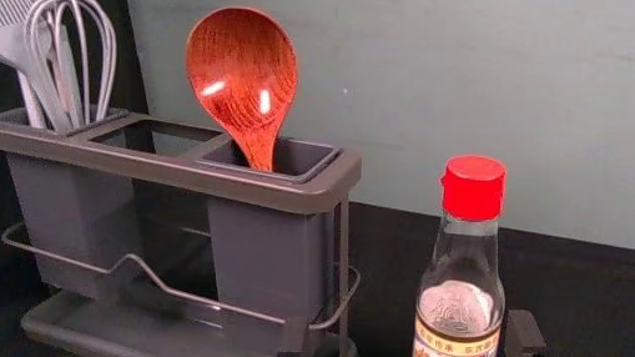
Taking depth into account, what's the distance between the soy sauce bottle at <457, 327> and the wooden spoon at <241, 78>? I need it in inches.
7.0 in
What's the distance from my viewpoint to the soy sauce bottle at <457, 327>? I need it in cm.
24.4 cm
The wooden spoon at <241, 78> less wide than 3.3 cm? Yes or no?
No
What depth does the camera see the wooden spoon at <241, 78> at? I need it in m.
0.279 m
